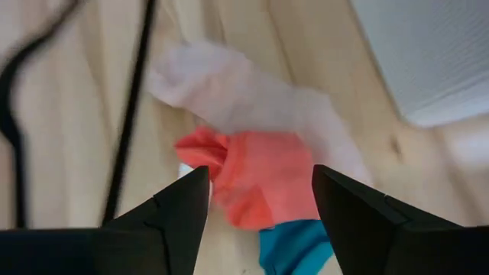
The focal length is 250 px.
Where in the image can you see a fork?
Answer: I don't see a fork.
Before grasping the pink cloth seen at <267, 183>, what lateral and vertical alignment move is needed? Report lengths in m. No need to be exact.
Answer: Relative to where the gripper currently aims, the pink cloth seen at <267, 183> lies 0.01 m right and 0.05 m down.
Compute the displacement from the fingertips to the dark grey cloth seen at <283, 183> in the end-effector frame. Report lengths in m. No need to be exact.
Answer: I'd need a view that shows the dark grey cloth, and this one doesn't.
